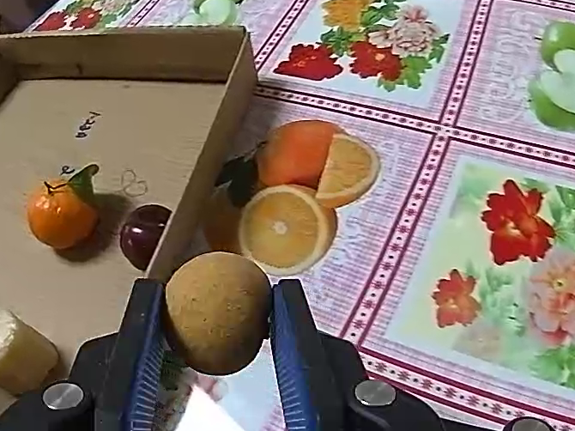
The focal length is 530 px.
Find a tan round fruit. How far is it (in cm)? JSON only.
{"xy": [215, 294], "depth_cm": 10.9}
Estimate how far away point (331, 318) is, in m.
0.198
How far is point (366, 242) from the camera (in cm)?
21.6
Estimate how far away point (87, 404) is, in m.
0.072
